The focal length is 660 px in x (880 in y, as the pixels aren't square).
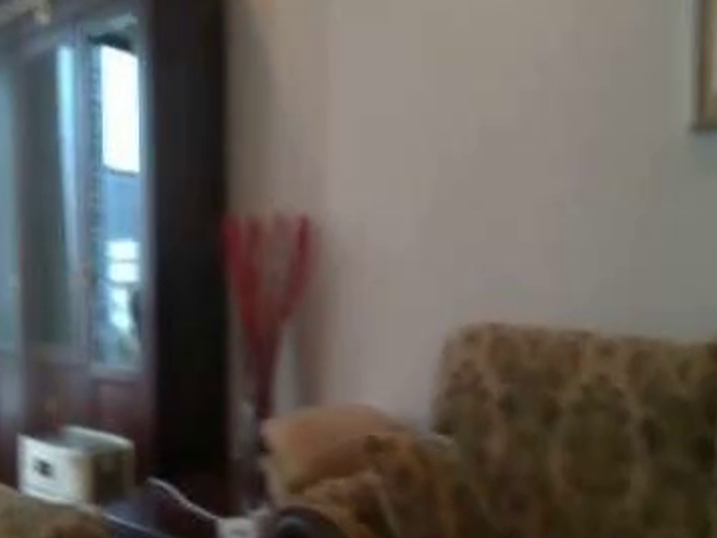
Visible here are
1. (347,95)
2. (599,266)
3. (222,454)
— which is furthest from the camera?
(222,454)

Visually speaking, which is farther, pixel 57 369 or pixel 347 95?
pixel 57 369

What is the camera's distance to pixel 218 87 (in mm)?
2867

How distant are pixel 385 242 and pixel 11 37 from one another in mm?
2053

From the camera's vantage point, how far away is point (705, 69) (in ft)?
6.136

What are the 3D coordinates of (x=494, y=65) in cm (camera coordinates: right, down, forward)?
(43.6, -49.4, 222.9)

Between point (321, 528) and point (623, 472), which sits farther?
point (623, 472)

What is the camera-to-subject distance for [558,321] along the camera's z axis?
2078 millimetres

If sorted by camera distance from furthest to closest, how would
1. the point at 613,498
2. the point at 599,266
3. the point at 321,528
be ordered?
1. the point at 599,266
2. the point at 613,498
3. the point at 321,528

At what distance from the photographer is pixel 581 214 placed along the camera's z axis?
2.057 m

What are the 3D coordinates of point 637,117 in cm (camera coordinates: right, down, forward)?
(79.8, -32.2, 198.2)

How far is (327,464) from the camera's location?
1.893 metres

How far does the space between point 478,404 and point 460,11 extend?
3.381ft

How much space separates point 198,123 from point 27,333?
1.250m

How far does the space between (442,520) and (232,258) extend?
4.414 feet

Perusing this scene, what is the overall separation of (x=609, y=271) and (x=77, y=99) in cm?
225.2

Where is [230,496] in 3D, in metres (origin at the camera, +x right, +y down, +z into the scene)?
(-0.486, 0.642, 2.397)

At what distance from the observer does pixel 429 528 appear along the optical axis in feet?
4.778

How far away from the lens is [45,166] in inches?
119.71

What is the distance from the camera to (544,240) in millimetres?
2116

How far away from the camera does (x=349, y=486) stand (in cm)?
160.0

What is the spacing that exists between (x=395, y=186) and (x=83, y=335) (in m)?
1.485

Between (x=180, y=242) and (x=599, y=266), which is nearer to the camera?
(x=599, y=266)
